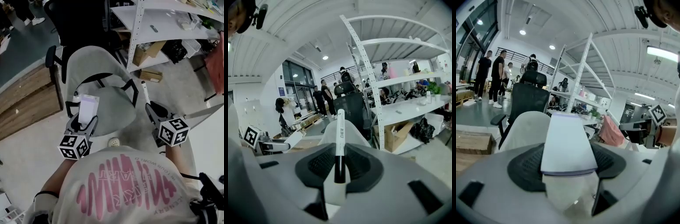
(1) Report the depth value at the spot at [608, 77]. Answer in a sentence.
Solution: In camera coordinates, the spot at [608, 77] has a depth of 1.43 m.
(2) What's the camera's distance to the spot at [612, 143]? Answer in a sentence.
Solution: Measured from the camera, the spot at [612, 143] is 1.21 m away.
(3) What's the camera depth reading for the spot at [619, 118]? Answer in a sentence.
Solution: The estimated depth of the spot at [619, 118] from the camera is 4.38 m.
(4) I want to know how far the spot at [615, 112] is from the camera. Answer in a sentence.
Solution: The spot at [615, 112] has a depth from the camera of 4.63 m.
